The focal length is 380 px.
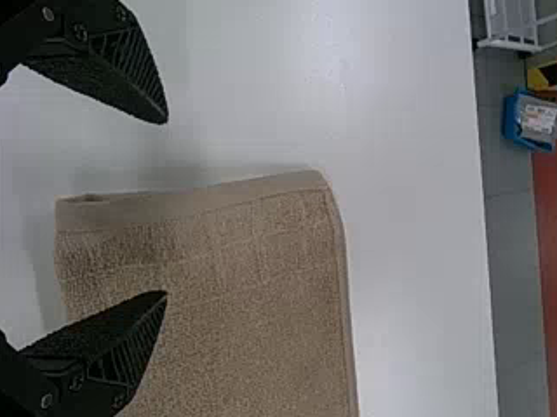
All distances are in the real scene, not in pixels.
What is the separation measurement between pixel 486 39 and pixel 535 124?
448mm

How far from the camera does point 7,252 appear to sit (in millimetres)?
195

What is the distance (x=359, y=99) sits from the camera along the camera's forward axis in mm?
283

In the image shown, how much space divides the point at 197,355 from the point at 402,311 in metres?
0.170

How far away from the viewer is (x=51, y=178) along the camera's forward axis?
0.202 metres

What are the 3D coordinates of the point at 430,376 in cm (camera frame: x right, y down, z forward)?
(13.5, 14.9, 32.2)

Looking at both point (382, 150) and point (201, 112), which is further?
point (382, 150)

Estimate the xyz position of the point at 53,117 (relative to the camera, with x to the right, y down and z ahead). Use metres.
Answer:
(-0.115, -0.047, 0.202)

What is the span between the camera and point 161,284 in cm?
21.9

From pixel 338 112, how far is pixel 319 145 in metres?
0.031

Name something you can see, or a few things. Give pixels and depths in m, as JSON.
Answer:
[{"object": "towel", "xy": [248, 296], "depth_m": 0.240}]

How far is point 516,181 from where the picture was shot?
170.6 cm

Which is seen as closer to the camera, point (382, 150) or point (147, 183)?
point (147, 183)

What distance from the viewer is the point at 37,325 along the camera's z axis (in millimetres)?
201

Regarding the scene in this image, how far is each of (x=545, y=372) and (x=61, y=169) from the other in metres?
2.384

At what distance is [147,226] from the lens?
0.215 m

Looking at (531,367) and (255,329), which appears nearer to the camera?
(255,329)

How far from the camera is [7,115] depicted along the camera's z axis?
0.637 ft
